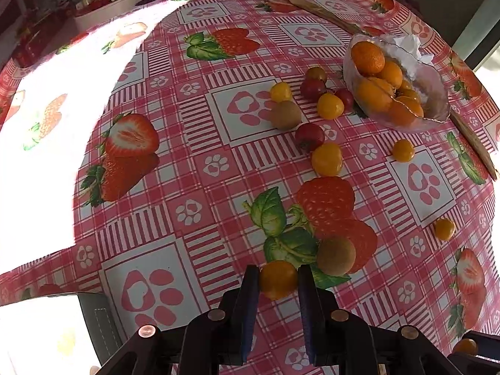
[request] Going by the picture, should the small orange round fruit at [368, 55] be shifted right or left to make it less off-centre?
[reply] left
[request] If the photo were flipped horizontally, which side would the small orange round fruit at [368, 55] be on, right or left?
[reply] left
